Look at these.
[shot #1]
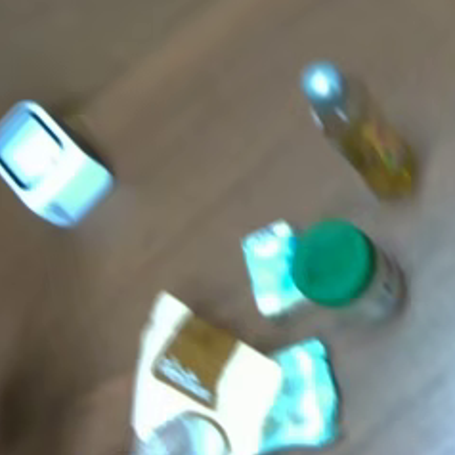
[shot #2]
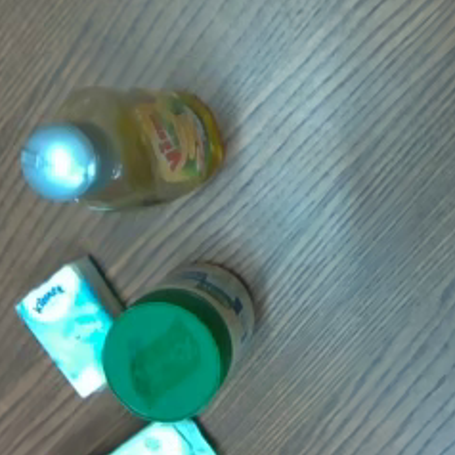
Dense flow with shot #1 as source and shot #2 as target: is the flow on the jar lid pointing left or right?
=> Left.
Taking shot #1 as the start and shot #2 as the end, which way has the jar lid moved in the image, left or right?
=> Left.
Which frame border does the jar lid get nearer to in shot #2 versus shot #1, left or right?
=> Left.
